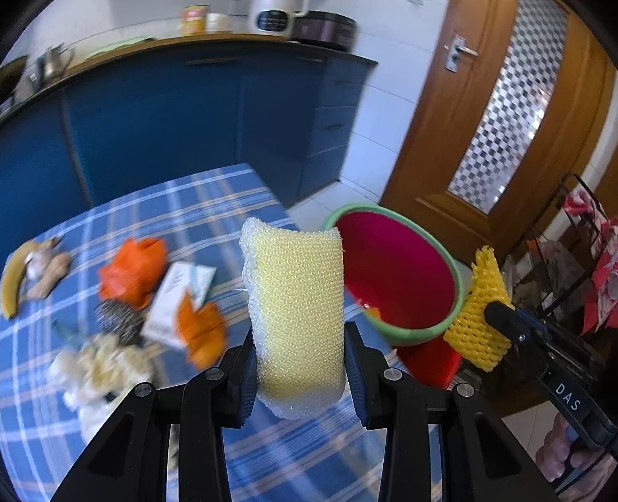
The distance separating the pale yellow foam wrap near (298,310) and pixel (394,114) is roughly one thousand two hundred sixty-nine millimetres.
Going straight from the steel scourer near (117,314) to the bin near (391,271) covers four hundred eighty-five millimetres.
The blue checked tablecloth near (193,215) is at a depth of three hundred fourteen millimetres.
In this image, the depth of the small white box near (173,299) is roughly two hundred six millimetres.
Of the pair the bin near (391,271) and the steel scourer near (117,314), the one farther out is the bin.
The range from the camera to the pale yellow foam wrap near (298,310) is ninety millimetres.
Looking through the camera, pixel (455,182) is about nine hundred seventy millimetres away.
